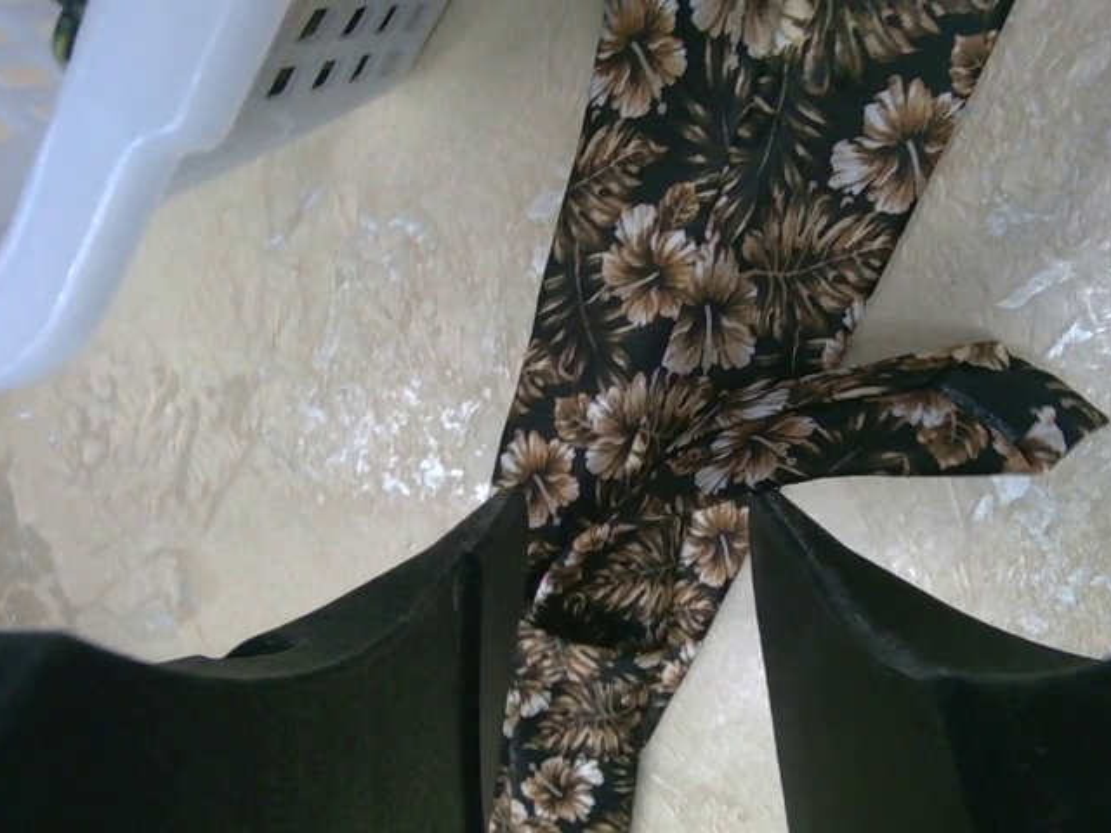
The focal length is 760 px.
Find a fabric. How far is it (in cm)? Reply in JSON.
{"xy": [771, 113], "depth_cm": 14.8}
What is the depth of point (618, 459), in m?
0.183
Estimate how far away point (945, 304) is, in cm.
15.4
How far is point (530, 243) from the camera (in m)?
0.177
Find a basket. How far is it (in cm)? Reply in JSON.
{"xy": [46, 151], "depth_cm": 7.8}
